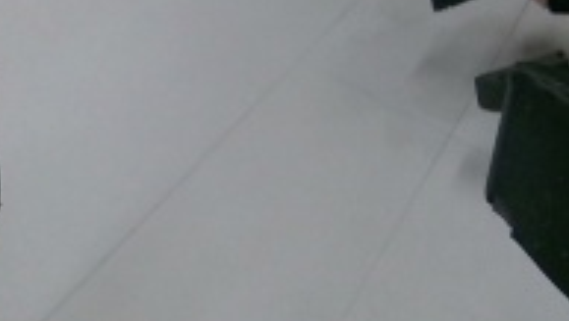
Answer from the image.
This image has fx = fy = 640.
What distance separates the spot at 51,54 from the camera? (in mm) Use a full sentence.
The spot at 51,54 has a depth from the camera of 329 mm.
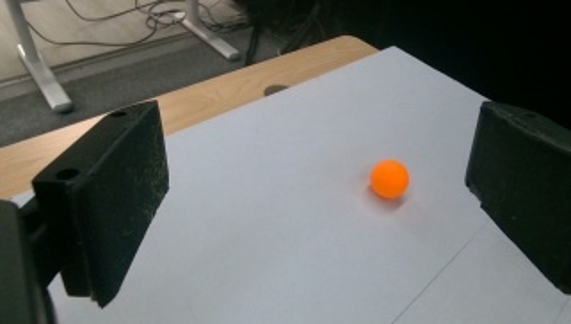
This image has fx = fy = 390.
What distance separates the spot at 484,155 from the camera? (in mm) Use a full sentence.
The spot at 484,155 has a depth from the camera of 96 mm.
